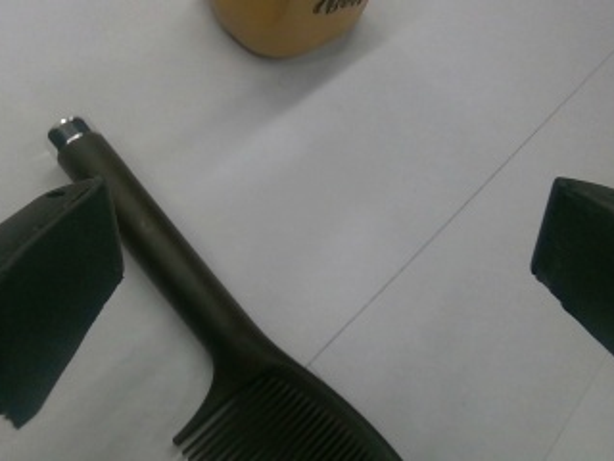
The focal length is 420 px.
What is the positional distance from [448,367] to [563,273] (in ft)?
0.336

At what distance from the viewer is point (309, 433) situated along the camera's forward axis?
0.144m

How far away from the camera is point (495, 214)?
0.668 ft

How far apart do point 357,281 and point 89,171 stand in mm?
112

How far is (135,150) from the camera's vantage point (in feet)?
0.568

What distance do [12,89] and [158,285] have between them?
10.6 centimetres

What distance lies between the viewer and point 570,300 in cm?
8.2

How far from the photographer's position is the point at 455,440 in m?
0.163

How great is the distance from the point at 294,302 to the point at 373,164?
0.250 ft

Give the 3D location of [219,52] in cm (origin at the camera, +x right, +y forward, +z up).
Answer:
(-4.2, 19.9, 8.5)

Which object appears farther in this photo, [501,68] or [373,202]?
[501,68]

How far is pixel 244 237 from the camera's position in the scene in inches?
6.75

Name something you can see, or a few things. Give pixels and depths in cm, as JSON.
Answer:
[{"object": "cup", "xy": [288, 24], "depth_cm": 17.9}]

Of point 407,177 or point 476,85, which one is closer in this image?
point 407,177

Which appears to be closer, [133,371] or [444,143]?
[133,371]

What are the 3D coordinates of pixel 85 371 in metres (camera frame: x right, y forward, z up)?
(-0.077, 0.143, -0.049)

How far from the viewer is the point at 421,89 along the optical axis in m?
0.219

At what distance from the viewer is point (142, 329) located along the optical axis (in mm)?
151
